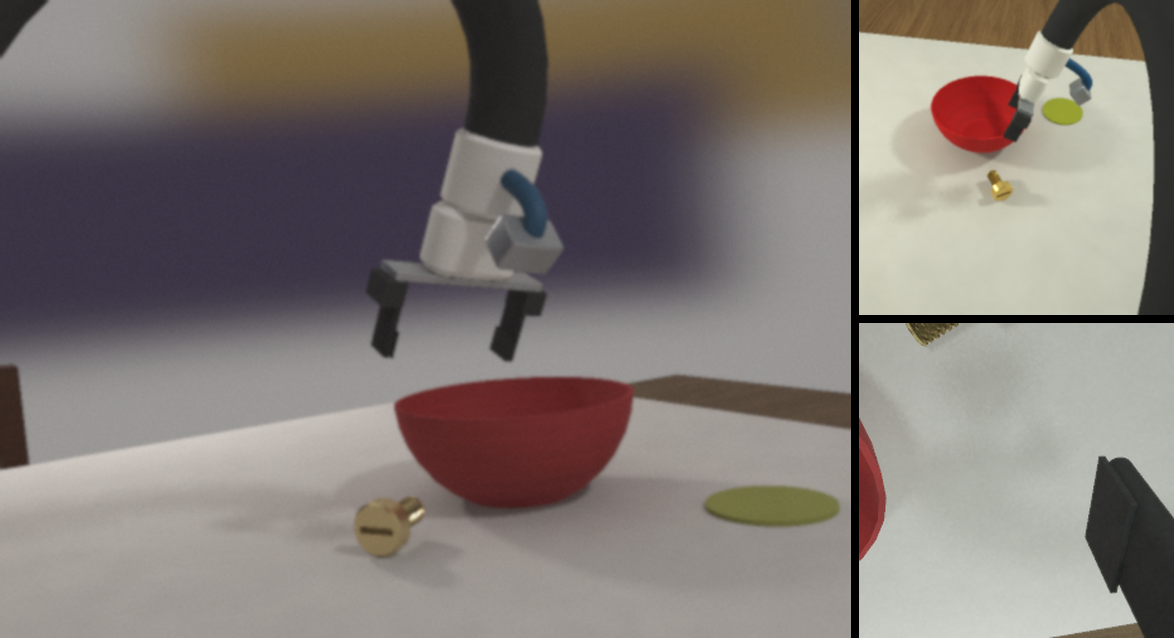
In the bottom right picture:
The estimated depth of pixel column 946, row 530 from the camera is 374 millimeters.
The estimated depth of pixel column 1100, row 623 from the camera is 671 millimeters.
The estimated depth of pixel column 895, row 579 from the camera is 420 millimeters.
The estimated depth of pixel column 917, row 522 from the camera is 354 millimeters.
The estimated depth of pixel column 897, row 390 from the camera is 244 millimeters.
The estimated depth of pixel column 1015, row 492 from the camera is 357 millimeters.
